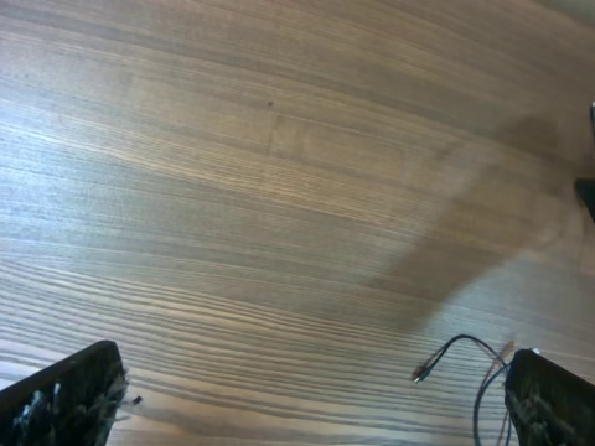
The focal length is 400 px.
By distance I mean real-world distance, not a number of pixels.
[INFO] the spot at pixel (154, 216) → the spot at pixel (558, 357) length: 56.8 centimeters
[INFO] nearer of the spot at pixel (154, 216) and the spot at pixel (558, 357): The spot at pixel (154, 216)
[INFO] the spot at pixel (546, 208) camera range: 55.6 centimeters
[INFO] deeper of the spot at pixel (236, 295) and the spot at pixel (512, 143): The spot at pixel (512, 143)
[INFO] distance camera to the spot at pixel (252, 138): 47.4 centimeters
